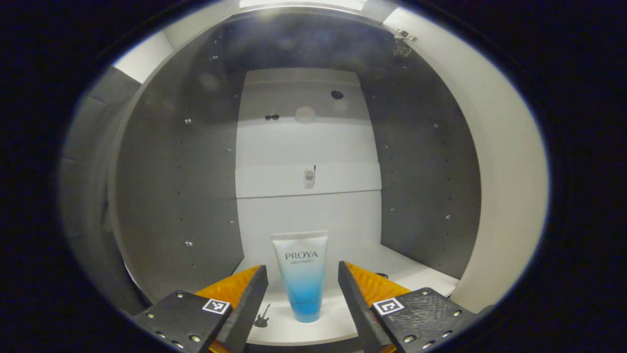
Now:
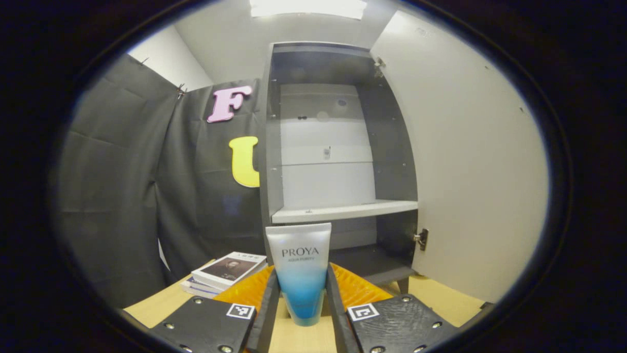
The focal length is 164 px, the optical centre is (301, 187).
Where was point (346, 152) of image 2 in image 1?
[342, 175]
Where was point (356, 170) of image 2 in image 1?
[356, 203]
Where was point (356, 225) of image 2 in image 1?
hidden
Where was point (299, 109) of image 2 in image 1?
[269, 104]
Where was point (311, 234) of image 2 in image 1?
moved
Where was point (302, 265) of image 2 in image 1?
moved
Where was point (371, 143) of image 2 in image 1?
[381, 160]
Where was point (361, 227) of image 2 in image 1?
hidden
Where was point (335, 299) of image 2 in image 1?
on the gripper
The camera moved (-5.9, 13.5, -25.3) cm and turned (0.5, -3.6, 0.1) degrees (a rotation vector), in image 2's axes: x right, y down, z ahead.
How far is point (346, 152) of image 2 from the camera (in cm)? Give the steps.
Same point in image 1: (342, 175)
Lens distortion: too large to triangulate
Depth ≈ 66.0 cm
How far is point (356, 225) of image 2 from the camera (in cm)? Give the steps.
Same point in image 1: hidden, so can't triangulate
Depth ≈ 61.4 cm
